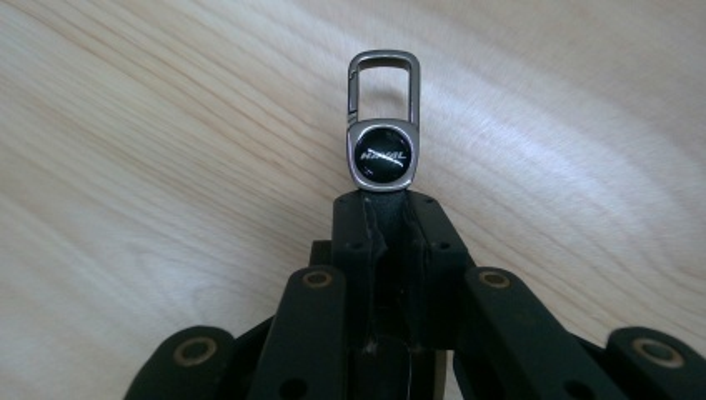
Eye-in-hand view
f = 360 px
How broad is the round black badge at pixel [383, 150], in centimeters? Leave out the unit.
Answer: 1.4
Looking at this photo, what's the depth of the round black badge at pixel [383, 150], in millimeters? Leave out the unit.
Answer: 94
